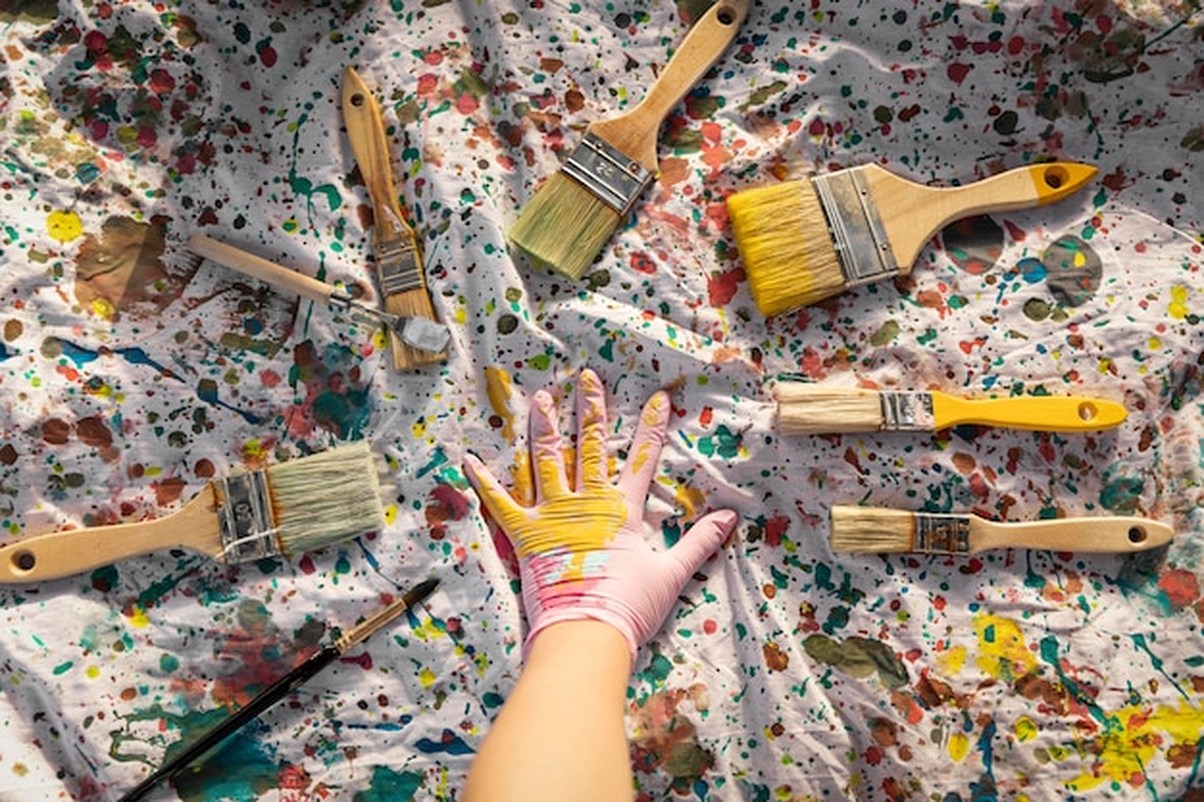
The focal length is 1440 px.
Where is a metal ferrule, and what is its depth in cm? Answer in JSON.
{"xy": [854, 227], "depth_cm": 93.5}
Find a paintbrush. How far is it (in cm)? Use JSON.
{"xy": [866, 224], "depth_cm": 93.6}
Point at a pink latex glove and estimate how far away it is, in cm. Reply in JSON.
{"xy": [595, 524], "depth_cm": 91.0}
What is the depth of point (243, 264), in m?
0.94
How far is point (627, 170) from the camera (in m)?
0.96
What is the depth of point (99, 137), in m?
0.97
